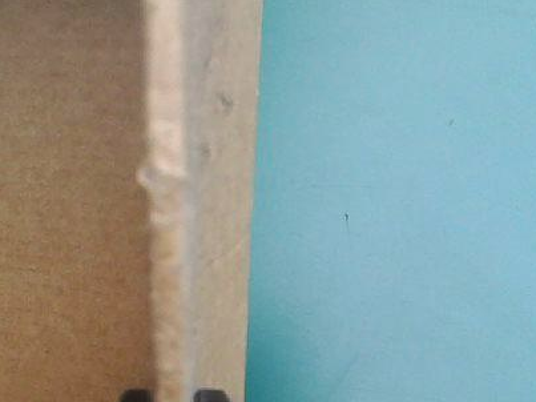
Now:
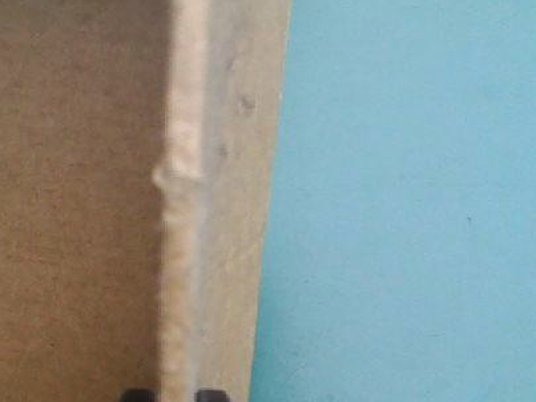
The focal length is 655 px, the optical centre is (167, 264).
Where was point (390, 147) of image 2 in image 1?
[273, 158]
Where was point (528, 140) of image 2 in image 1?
[388, 150]
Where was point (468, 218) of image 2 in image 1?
[334, 217]
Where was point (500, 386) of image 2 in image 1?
[351, 357]
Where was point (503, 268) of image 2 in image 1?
[360, 258]
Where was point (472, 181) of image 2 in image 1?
[339, 186]
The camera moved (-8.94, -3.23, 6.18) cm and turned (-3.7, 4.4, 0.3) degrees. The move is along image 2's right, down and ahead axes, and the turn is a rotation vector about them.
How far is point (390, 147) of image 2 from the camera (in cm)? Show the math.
Match in image 1: (273, 158)
Lens distortion: small
Without the rotation = (273, 158) rotated by (3.7, -4.4, -0.3) degrees = (222, 115)
Disparity in x = 222 - 390 = -168 px
Pixels from centre = 222 - 167 = 55 px
Depth = (focal length × move right - pixels from centre × move ahead) / disparity = (655 × (-8.94) - 55 × 6.18) / (-168) = (-5855.7 - 339.9) / (-168) = -6195.6 / (-168) = 36.9 cm
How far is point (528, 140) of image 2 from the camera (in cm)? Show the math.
Match in image 1: (388, 150)
Lens distortion: small
Without the rotation = (388, 150) rotated by (3.7, -4.4, -0.3) degrees = (335, 108)
Disparity in x = 335 - 528 = -193 px
Pixels from centre = 335 - 167 = 168 px
Depth = (focal length × move right - pixels from centre × move ahead) / disparity = (655 × (-8.94) - 168 × 6.18) / (-193) = (-5855.7 - 1038.24) / (-193) = -6893.94 / (-193) = 35.7 cm
